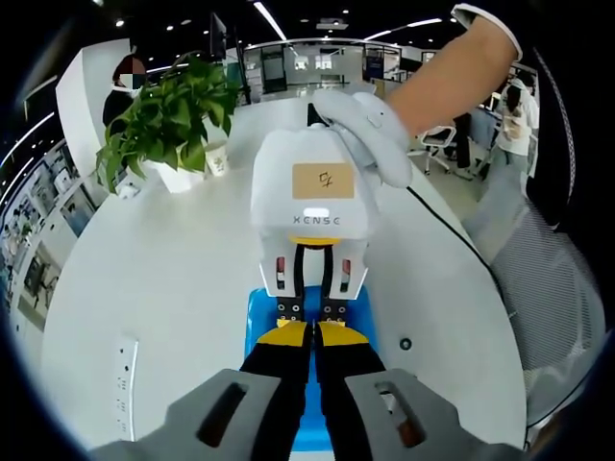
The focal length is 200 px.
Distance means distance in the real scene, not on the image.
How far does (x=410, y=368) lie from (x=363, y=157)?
0.746ft

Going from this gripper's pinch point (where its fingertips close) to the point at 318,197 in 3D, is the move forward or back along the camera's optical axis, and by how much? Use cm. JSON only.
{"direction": "back", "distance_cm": 3.2}

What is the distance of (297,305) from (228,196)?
34.0 centimetres

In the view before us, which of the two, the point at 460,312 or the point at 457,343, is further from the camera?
the point at 460,312

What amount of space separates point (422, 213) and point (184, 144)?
1.660ft

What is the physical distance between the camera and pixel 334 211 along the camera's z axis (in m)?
0.084

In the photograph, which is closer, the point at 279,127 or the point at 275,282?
the point at 275,282

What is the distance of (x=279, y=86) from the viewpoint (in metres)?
4.266

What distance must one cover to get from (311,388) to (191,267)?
0.837 feet

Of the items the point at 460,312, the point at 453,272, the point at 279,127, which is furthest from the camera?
the point at 279,127

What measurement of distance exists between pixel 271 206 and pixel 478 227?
393 millimetres

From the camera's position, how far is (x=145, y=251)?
12.48 inches

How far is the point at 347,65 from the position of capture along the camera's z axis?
3836mm

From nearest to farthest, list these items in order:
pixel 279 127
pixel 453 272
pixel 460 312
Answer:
pixel 460 312 < pixel 453 272 < pixel 279 127

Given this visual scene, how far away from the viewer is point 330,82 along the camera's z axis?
164.35 inches

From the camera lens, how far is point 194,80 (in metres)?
0.310

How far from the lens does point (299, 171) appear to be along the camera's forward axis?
0.280 feet

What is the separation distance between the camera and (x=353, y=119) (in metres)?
0.079

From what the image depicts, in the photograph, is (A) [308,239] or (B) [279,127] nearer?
(A) [308,239]

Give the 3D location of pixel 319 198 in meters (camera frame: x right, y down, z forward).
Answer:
(0.003, -0.014, 0.084)

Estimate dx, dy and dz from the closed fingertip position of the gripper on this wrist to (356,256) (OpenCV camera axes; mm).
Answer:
(31, -39, 39)

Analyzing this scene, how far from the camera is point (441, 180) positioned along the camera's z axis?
1736mm

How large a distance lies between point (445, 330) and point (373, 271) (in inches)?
5.32

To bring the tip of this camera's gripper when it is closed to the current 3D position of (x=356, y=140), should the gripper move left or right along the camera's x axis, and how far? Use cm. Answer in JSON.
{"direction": "right", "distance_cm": 1.8}

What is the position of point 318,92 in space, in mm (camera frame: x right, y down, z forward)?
(3, -69, 83)

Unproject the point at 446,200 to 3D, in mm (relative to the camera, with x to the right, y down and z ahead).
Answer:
(1202, -287, 1517)

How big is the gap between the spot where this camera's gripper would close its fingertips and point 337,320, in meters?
0.052
